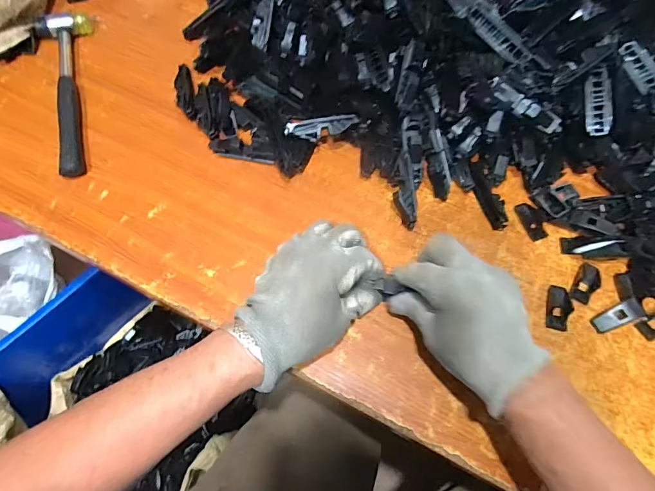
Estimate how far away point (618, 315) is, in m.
0.349
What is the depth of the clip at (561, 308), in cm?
36.5
